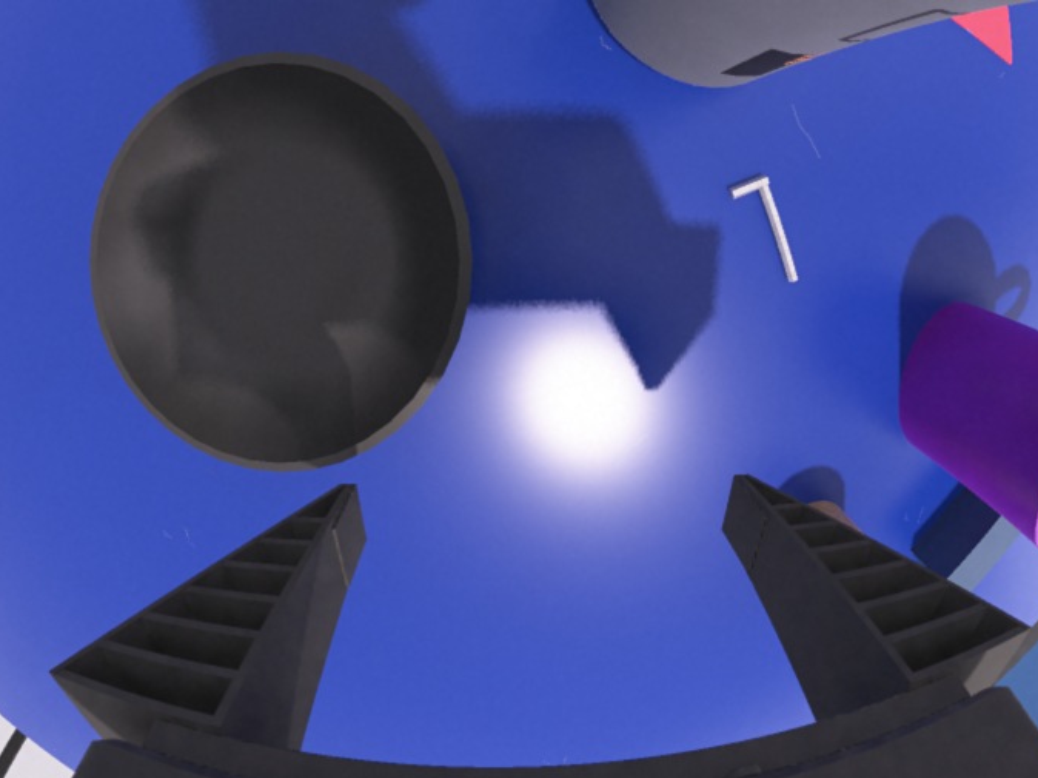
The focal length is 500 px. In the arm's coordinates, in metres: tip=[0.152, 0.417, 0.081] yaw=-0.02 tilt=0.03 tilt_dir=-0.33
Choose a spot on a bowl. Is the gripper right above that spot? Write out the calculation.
Bowl: at (281, 261)
Spot straight below the gripper: (533, 426)
Error right in the picture: about -0.075 m
Error up in the picture: about 0.059 m
Picture right, in the arm's axes = (cos(yaw), sin(yaw)) = (cos(-0.02), sin(-0.02)) = (1.000, -0.020)
Picture up, in the arm's axes = (-sin(yaw), cos(yaw)) = (0.020, 1.000)
Move = error right * picture right + error up * picture up = -0.075 * (1.000, -0.020) + 0.059 * (0.020, 1.000) = (-0.074, 0.060) m
Goal = tip + move = (0.152, 0.417) + (-0.074, 0.060) = (0.078, 0.477) m
Length of the move = sqrt((-0.074)^2 + 0.060^2) = 0.095 m
Lined up (within 0.02 m)? 0.095 >= 0.02, so no
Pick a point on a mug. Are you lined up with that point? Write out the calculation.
Mug: at (987, 412)
Spot straight below the gripper: (533, 426)
Error right in the picture: about 0.154 m
Error up in the picture: about 0.021 m
Picture right, in the arm's axes = (cos(yaw), sin(yaw)) = (cos(-0.02), sin(-0.02)) = (1.000, -0.020)
Picture up, in the arm's axes = (-sin(yaw), cos(yaw)) = (0.020, 1.000)
Move = error right * picture right + error up * picture up = 0.154 * (1.000, -0.020) + 0.021 * (0.020, 1.000) = (0.154, 0.018) m
Goal = tip + move = (0.152, 0.417) + (0.154, 0.018) = (0.306, 0.435) m
Length of the move = sqrt(0.154^2 + 0.018^2) = 0.155 m
Lined up (within 0.02 m)? 0.155 >= 0.02, so no
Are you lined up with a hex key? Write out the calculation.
Hex key: at (772, 214)
Spot straight below the gripper: (533, 426)
Error right in the picture: about 0.076 m
Error up in the picture: about 0.072 m
Picture right, in the arm's axes = (cos(yaw), sin(yaw)) = (cos(-0.02), sin(-0.02)) = (1.000, -0.020)
Picture up, in the arm's axes = (-sin(yaw), cos(yaw)) = (0.020, 1.000)
Move = error right * picture right + error up * picture up = 0.076 * (1.000, -0.020) + 0.072 * (0.020, 1.000) = (0.077, 0.070) m
Goal = tip + move = (0.152, 0.417) + (0.077, 0.070) = (0.229, 0.487) m
Length of the move = sqrt(0.077^2 + 0.070^2) = 0.104 m
Lined up (within 0.02 m)? 0.104 >= 0.02, so no
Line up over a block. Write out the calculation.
Block: at (966, 541)
Spot straight below the gripper: (533, 426)
Error right in the picture: about 0.220 m
Error up in the picture: about -0.062 m
Picture right, in the arm's axes = (cos(yaw), sin(yaw)) = (cos(-0.02), sin(-0.02)) = (1.000, -0.020)
Picture up, in the arm's axes = (-sin(yaw), cos(yaw)) = (0.020, 1.000)
Move = error right * picture right + error up * picture up = 0.220 * (1.000, -0.020) + (-0.062) * (0.020, 1.000) = (0.219, -0.066) m
Goal = tip + move = (0.152, 0.417) + (0.219, -0.066) = (0.371, 0.351) m
Length of the move = sqrt(0.219^2 + (-0.066)^2) = 0.229 m
Already lined up (within 0.02 m)? 0.229 >= 0.02, so no
